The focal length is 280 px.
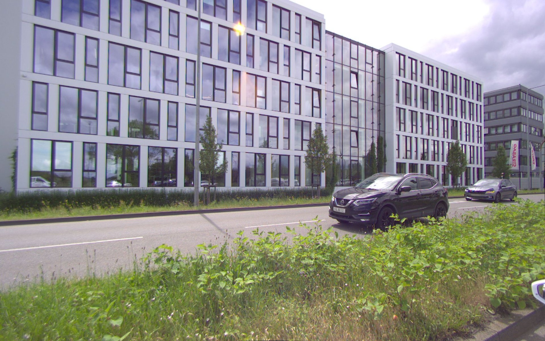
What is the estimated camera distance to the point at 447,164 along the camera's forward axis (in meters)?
34.7

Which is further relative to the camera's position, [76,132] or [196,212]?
[76,132]

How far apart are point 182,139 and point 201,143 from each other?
4.24 meters

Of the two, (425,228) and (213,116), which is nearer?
(425,228)

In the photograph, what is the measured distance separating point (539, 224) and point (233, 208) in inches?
368

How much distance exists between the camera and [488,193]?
17.3 metres

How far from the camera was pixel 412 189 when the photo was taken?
27.8 feet

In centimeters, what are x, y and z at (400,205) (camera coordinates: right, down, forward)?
(362, 91, 806)

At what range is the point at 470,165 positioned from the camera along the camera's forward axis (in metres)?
47.7

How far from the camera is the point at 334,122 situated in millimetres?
32463

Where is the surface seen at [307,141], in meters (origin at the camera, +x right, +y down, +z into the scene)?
(2.81, -2.56, 23.89)

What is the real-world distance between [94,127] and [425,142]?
4052cm

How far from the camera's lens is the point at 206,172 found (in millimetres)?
19132

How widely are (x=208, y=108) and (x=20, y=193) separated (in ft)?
44.2

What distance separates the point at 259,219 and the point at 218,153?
10.1m

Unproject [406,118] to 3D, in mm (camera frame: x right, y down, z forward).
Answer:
(17976, -6983, 37967)

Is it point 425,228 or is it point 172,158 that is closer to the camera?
point 425,228

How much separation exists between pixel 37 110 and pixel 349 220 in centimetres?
2028

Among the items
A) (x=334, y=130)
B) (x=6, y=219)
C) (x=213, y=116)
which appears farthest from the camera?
(x=334, y=130)

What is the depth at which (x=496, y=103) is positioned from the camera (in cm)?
6236

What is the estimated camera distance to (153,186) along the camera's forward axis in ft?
69.0

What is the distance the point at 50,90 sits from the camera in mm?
18084

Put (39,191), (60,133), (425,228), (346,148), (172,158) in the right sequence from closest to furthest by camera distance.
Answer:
(425,228) → (39,191) → (60,133) → (172,158) → (346,148)
